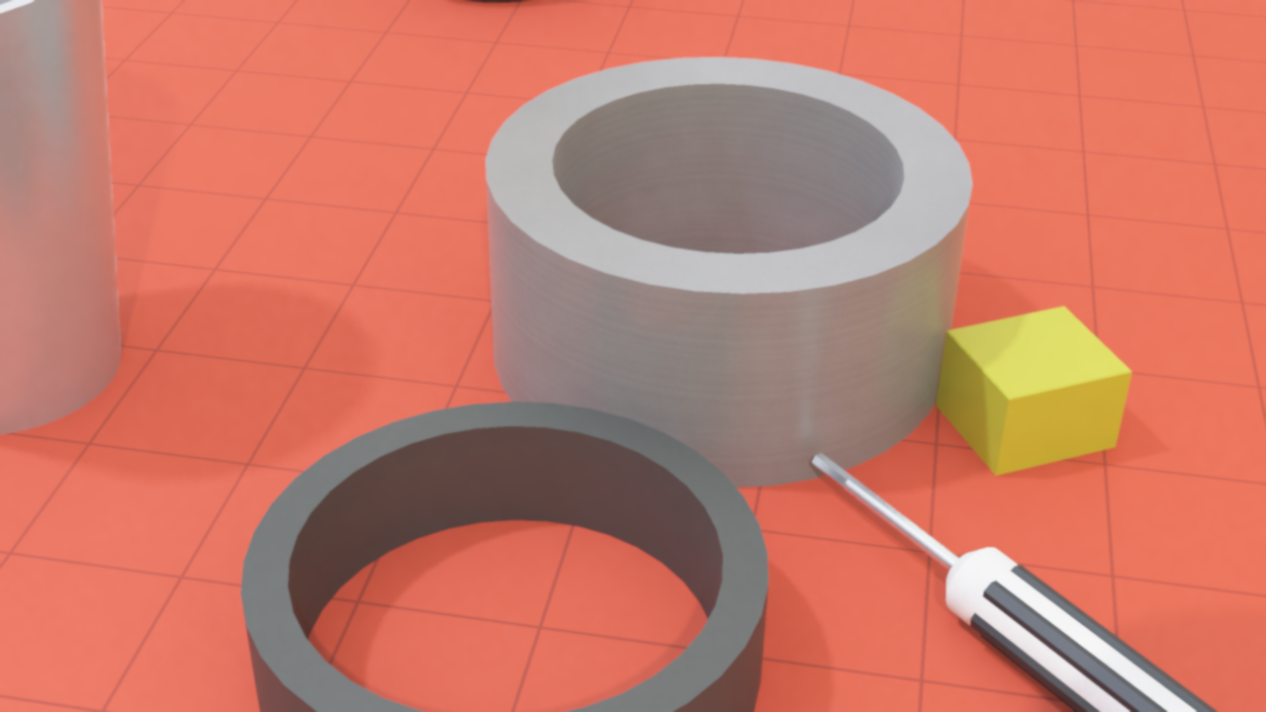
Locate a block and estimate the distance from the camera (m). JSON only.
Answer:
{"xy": [1032, 390], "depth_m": 0.349}

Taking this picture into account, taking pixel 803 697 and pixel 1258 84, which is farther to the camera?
pixel 1258 84

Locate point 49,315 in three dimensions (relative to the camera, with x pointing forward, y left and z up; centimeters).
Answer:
(35.4, 12.1, 0.8)

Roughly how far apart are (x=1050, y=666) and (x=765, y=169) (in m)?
0.155

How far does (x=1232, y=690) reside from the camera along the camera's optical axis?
1.015 feet

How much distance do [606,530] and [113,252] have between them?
125 millimetres

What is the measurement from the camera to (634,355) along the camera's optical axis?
34.0cm

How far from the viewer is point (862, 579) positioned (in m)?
0.332

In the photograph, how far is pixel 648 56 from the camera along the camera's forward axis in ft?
1.718

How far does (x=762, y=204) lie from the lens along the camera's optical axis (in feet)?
1.370

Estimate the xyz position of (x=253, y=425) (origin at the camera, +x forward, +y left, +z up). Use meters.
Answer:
(0.370, 0.082, -0.015)

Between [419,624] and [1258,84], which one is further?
[1258,84]

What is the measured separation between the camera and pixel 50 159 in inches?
13.18

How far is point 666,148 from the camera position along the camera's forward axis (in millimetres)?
408

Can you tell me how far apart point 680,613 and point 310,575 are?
70 mm

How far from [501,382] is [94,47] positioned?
111 mm

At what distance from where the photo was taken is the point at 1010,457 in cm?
35.7
